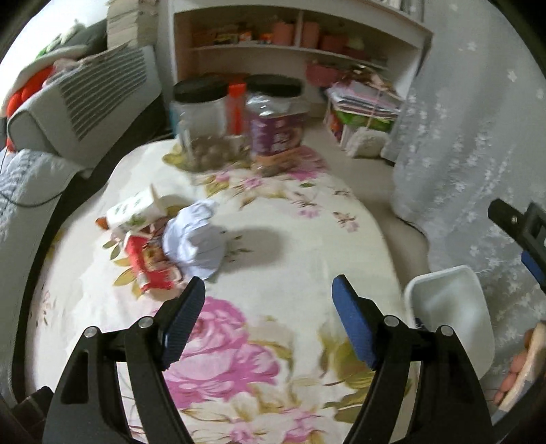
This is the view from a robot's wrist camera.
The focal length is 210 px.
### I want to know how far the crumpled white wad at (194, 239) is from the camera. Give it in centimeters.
Estimated at 19.4 cm.

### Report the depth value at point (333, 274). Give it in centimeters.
Point (333, 274) sits about 26.2 cm away.

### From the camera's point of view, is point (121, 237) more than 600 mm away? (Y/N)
N

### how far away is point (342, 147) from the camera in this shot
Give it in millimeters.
Looks like 929 mm.

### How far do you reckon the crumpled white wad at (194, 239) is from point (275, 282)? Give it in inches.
Straight line: 4.5 in.

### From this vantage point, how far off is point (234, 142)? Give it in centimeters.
Roughly 38.4 cm from the viewpoint.

